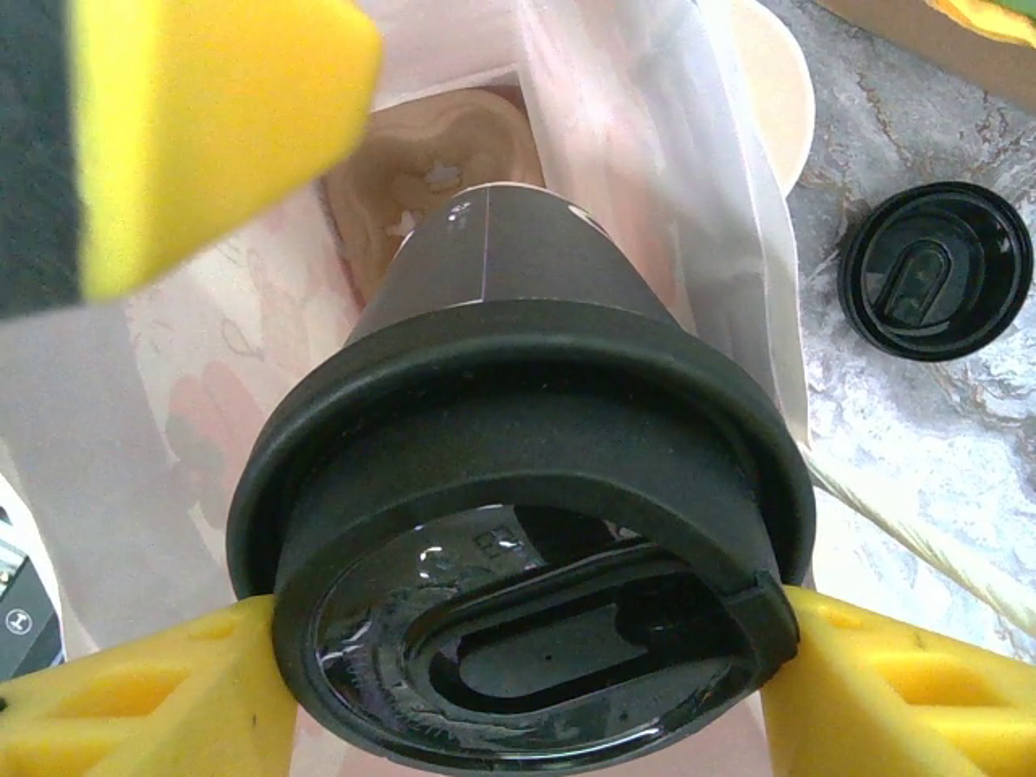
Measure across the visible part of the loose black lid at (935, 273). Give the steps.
True size ≈ 9.0 cm
Endpoints: (935, 183), (935, 361)
Size in the image = 361 - 183 = 178 px
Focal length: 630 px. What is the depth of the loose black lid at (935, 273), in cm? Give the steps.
Distance from the camera = focal length * true size / size in the image = 630 * 9.0 / 178 = 31.9 cm
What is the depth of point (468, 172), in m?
0.327
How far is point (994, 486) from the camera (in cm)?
36.4
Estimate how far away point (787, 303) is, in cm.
10.3
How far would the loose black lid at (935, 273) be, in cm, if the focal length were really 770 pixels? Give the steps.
Distance from the camera = focal length * true size / size in the image = 770 * 9.0 / 178 = 38.9 cm
